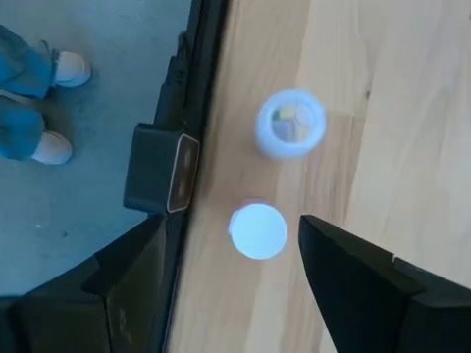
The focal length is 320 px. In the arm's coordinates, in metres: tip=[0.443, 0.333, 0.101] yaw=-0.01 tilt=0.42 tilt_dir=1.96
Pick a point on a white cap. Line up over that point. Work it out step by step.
White cap: at (257, 228)
Spot straight below the gripper: (242, 217)
Offset right in the image ≈ 0.007 m
Offset up in the image ≈ -0.006 m
Image right, in the arm's axes = (cos(yaw), sin(yaw)) = (cos(-0.01), sin(-0.01)) = (1.000, -0.010)
Image up, in the arm's axes = (-sin(yaw), cos(yaw)) = (0.010, 1.000)
Move = offset right × image right + offset up × image up = 0.007 × (1.000, -0.010) + (-0.006) × (0.010, 1.000) = (0.007, -0.006) m
Target = tip + move = (0.443, 0.333) + (0.007, -0.006) = (0.450, 0.327) m
Distance to move = √(0.007² + (-0.006)²) = 0.009 m
Lined up already (within 0.02 m)? 0.009 < 0.02, so yes
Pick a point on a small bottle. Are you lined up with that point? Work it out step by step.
Small bottle: at (291, 114)
Spot straight below the gripper: (242, 217)
Offset right in the image ≈ 0.023 m
Offset up in the image ≈ 0.046 m
Image right, in the arm's axes = (cos(yaw), sin(yaw)) = (cos(-0.01), sin(-0.01)) = (1.000, -0.010)
Image up, in the arm's axes = (-sin(yaw), cos(yaw)) = (0.010, 1.000)
Move = offset right × image right + offset up × image up = 0.023 × (1.000, -0.010) + 0.046 × (0.010, 1.000) = (0.023, 0.046) m
Target = tip + move = (0.443, 0.333) + (0.023, 0.046) = (0.466, 0.379) m
Distance to move = √(0.023² + 0.046²) = 0.051 m
Lined up (within 0.02 m)? 0.051 ≥ 0.02, so no
